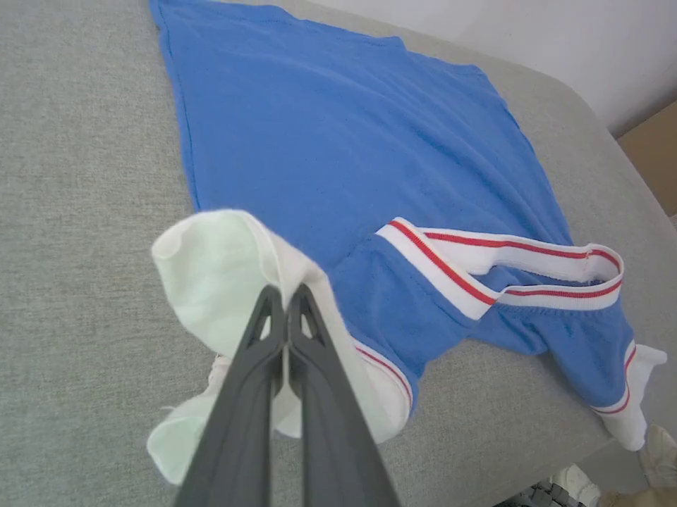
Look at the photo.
Query: How far is the surface at <51, 232> from me, looking through this camera (centimetres)? Tell me briefly.
Result: 15.1 centimetres, roughly.
Query: how far the surface at <599, 94> from the surface at <25, 261>
[centimetres] Tell me briefly.
Result: 114.0 centimetres or so.
Query: Is the surface at <25, 261> at less than 8.7 centimetres from the camera? Write 1 for yes and 0 for no.
Result: 0
Query: Determine whether the surface at <306, 191> is positioned at a distance of less than 39 centimetres from the camera. Write 1 for yes and 0 for no.
Result: 1
